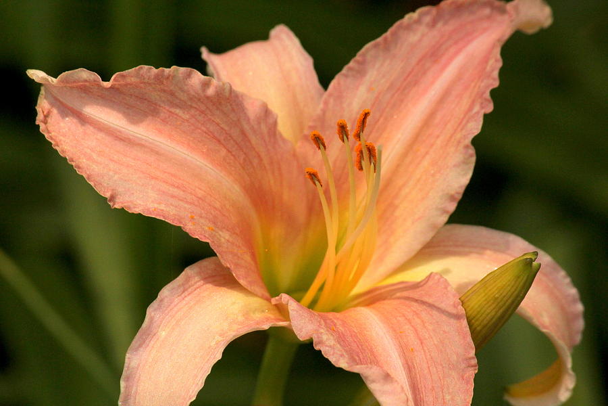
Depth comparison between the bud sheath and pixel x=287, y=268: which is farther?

Pixel x=287, y=268

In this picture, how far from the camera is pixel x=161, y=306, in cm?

25.9 centimetres

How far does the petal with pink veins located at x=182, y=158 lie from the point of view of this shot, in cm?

27.1 centimetres

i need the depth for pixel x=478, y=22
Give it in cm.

30.8 centimetres

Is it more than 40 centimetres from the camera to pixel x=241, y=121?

No

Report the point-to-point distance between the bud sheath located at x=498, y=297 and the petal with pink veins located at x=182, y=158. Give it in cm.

8.0 centimetres

